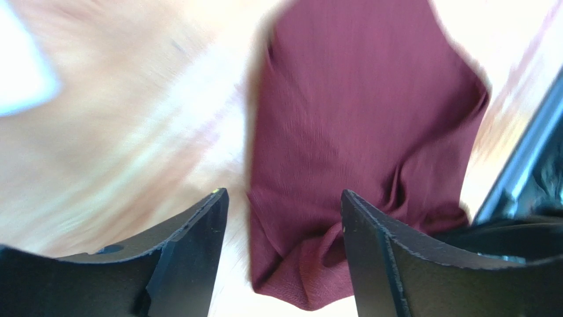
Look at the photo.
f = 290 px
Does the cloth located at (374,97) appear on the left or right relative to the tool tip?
Right
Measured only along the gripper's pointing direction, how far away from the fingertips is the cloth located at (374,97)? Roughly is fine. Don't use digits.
One hundred ten millimetres
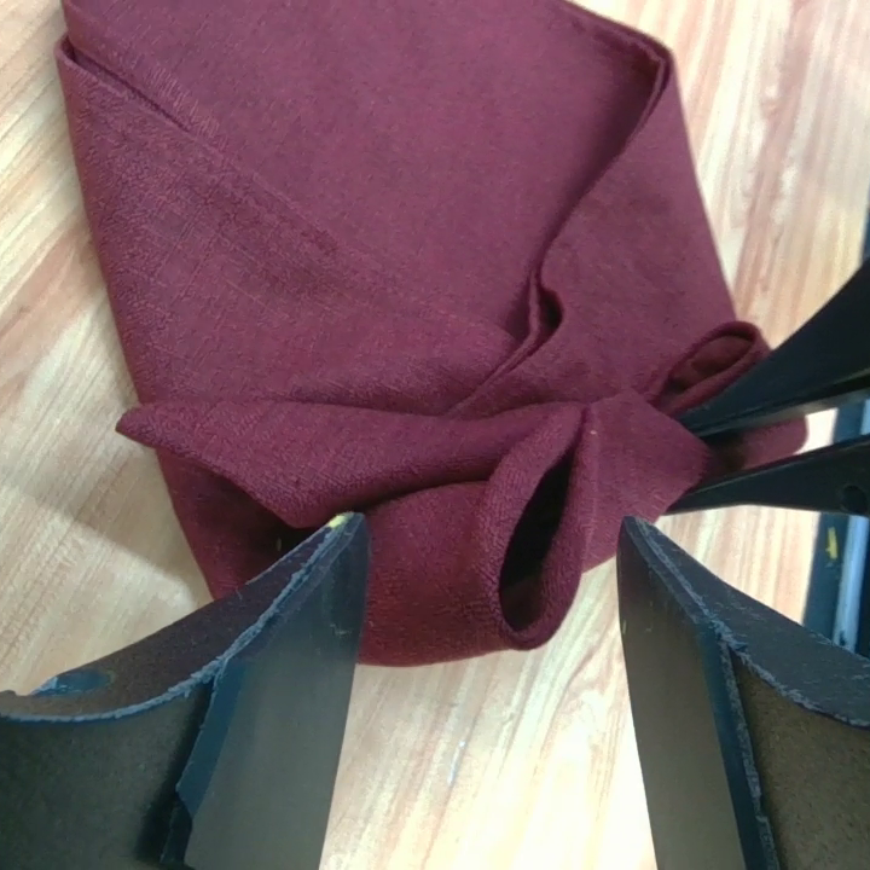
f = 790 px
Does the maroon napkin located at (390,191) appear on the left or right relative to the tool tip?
Left
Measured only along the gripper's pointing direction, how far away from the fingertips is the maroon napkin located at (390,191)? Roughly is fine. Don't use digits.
One hundred forty millimetres
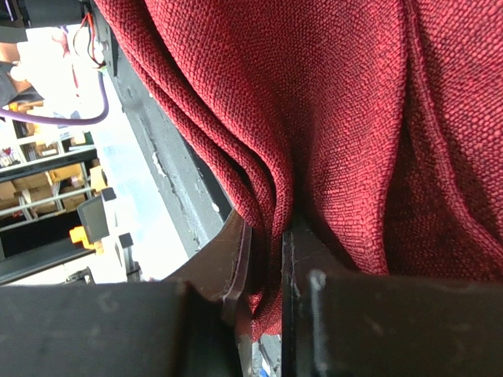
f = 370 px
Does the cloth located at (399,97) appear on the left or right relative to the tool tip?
Right
